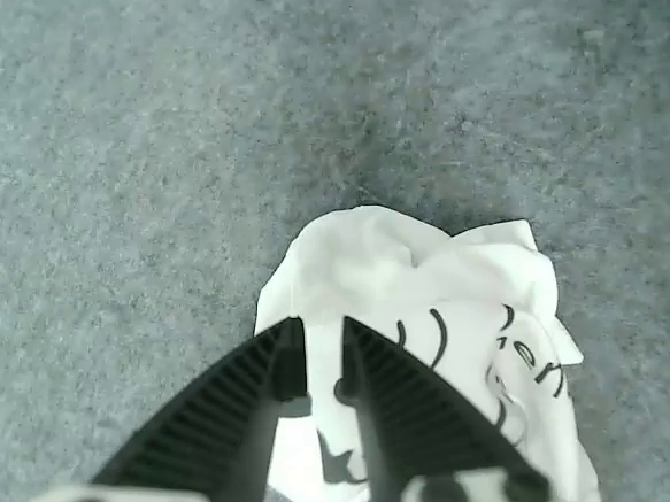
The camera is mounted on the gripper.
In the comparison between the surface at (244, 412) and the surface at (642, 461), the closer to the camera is the surface at (244, 412).
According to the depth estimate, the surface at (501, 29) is 277 millimetres from the camera.
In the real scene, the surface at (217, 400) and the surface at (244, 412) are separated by 6 millimetres, point to point.
